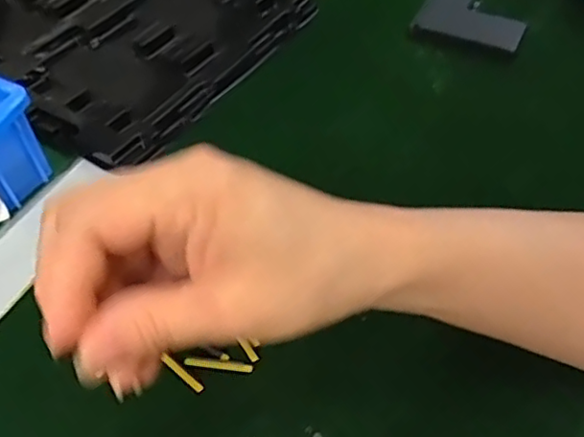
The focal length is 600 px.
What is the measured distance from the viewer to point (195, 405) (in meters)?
0.286

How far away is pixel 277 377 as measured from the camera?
0.291m

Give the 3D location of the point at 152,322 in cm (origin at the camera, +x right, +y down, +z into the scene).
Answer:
(-4.5, 3.5, 20.0)

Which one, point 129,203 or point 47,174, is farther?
point 47,174

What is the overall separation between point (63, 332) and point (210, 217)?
0.191 ft

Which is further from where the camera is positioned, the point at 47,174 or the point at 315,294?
the point at 47,174

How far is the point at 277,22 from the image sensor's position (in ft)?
1.541

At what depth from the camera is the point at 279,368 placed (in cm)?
29.4

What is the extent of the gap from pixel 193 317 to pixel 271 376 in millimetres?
106

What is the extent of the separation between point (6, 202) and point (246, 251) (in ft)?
0.752

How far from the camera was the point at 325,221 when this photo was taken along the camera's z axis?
0.696 ft

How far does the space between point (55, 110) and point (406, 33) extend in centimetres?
26.2

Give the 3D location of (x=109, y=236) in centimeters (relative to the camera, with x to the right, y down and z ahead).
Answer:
(-5.6, 0.6, 19.1)

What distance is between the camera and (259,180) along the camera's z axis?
0.666 ft

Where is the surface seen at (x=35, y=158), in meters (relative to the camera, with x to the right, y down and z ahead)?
(-0.152, -0.034, 0.375)

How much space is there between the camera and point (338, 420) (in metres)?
0.273

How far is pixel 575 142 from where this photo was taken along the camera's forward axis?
0.409 meters

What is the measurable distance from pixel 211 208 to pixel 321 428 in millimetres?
135

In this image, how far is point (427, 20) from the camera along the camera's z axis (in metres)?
0.467

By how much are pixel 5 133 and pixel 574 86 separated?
37.8cm
